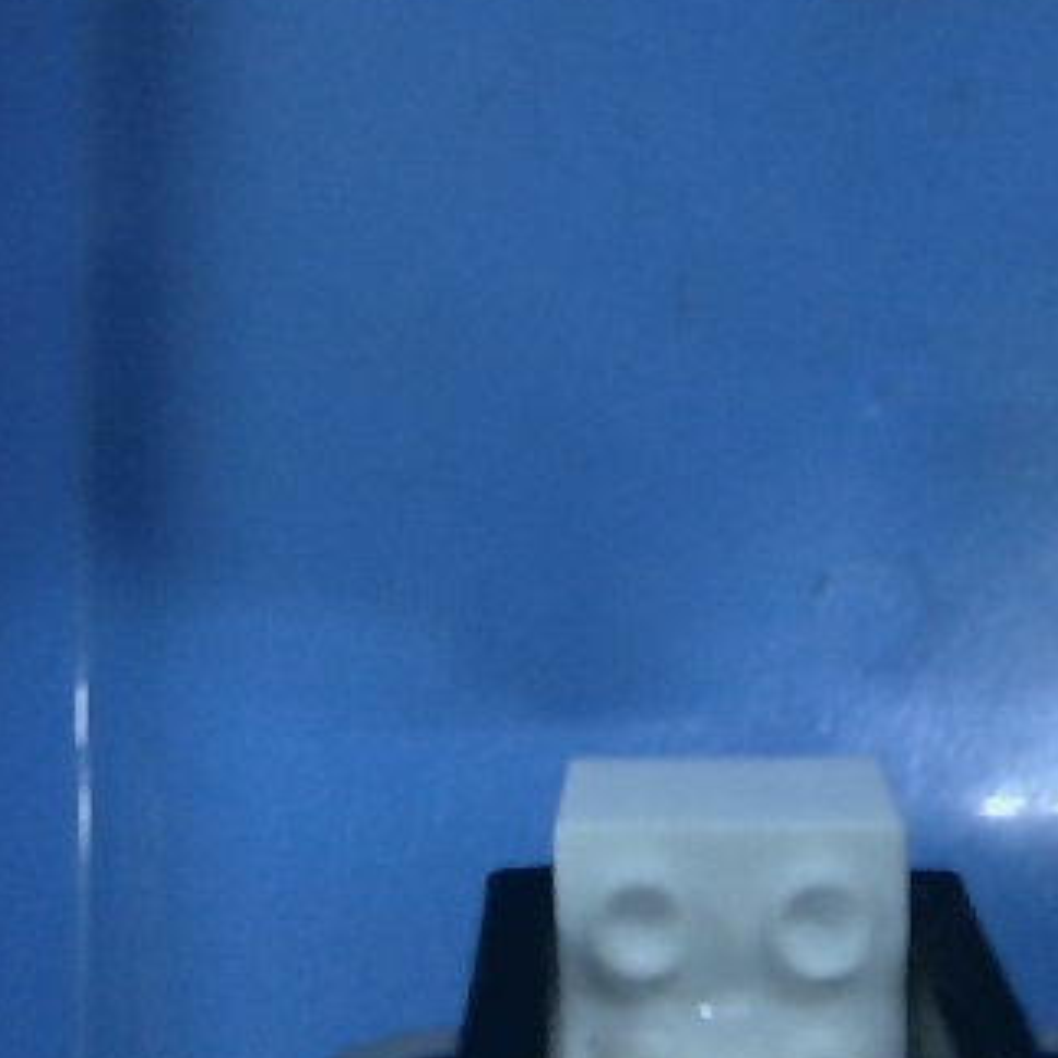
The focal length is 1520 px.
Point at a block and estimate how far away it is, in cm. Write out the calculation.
Pixel: (732, 889)
Opposite edges: (561, 959), (902, 959)
Size in pixels = 902 - 561 = 341 px
Real size ≈ 3.2 cm
Distance from the camera = focal length · real size / size in pixels = 1520 · 3.2 / 341 = 14.3 cm
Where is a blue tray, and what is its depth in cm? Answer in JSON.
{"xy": [892, 185], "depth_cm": 21.2}
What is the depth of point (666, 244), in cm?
21.4
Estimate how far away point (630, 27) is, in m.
0.212
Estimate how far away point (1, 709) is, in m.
0.193
